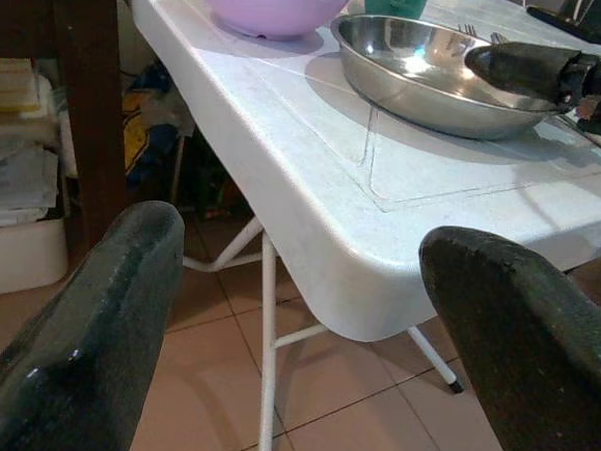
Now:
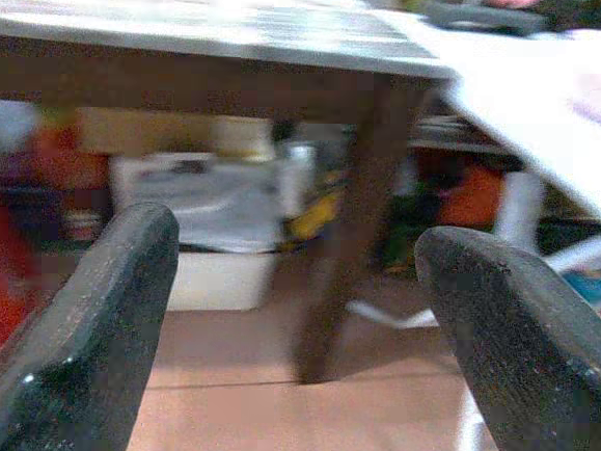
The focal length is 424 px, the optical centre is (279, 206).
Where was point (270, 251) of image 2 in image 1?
[46, 218]
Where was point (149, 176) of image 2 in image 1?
out of view
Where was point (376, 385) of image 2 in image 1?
[192, 332]
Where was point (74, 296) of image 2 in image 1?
on the gripper
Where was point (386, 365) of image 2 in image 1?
[204, 310]
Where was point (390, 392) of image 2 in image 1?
[207, 336]
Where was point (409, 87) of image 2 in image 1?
[83, 5]
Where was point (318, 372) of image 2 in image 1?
hidden
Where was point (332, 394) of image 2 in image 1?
hidden
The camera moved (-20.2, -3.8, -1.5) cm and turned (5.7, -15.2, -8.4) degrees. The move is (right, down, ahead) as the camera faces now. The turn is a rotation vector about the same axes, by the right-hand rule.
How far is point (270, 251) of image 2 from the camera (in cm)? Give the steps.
In image 1: (46, 218)
Lens distortion: small
Without the rotation = (46, 218) rotated by (-5.7, 15.2, 8.4) degrees = (173, 234)
Disparity in x = 173 - 270 = -97 px
Pixels from centre = 173 - 279 = -106 px
Depth = (focal length · move right - pixels from centre · move ahead) / disparity = (424 · (-20.2) - (-106) · (-1.5)) / (-97) = (-8564.8 - 159) / (-97) = -8723.8 / (-97) = 89.9 cm
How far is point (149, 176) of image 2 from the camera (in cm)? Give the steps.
In image 1: out of view, so can't triangulate
Estimated depth ≈ 96.3 cm
